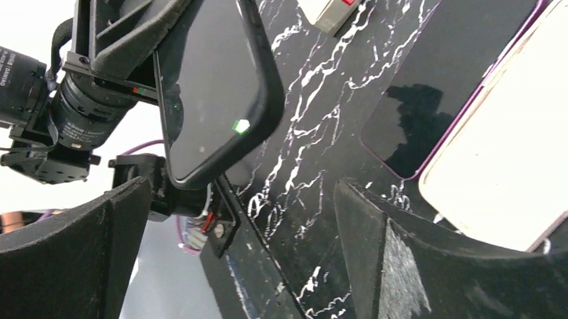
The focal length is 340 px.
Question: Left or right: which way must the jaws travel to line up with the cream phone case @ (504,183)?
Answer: Right

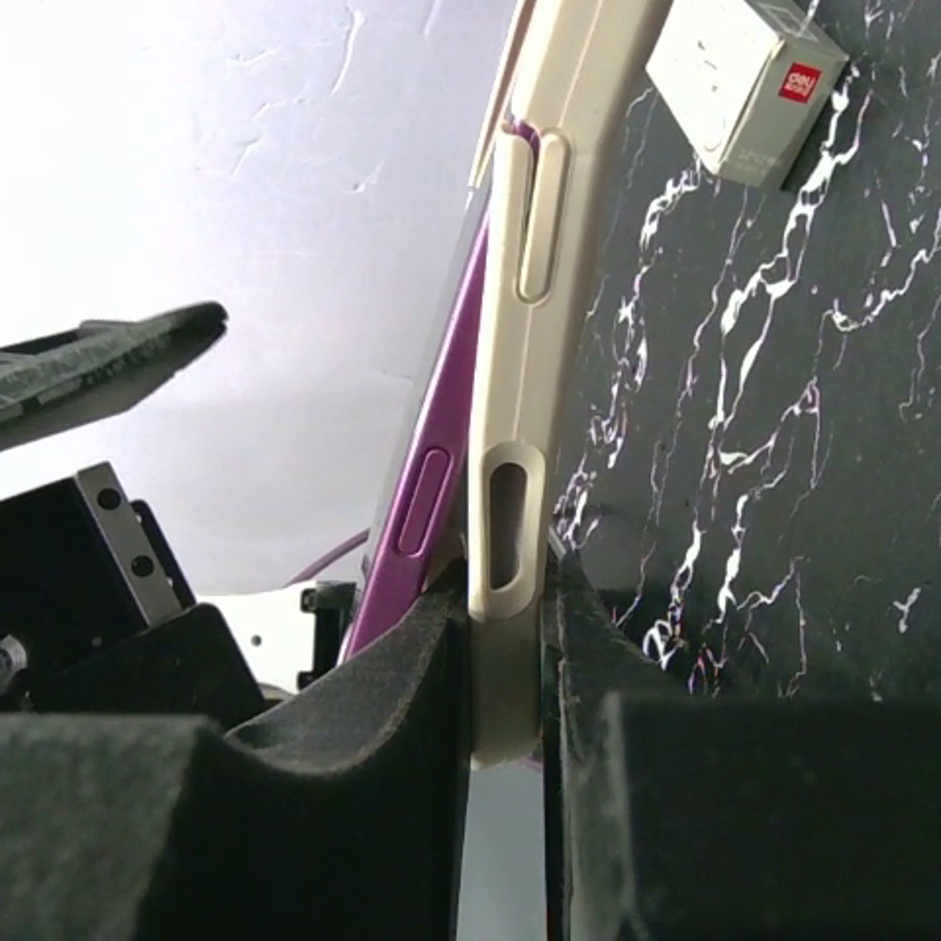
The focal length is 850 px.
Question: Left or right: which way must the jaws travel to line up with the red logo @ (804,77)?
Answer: Right

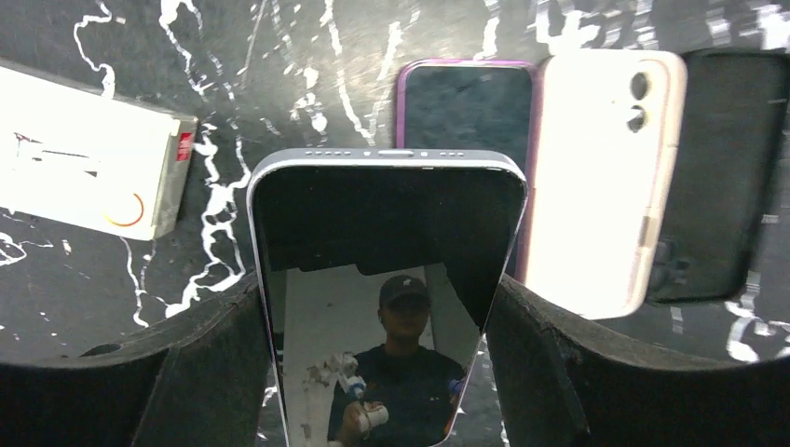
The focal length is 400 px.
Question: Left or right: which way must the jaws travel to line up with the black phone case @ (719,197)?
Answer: Right

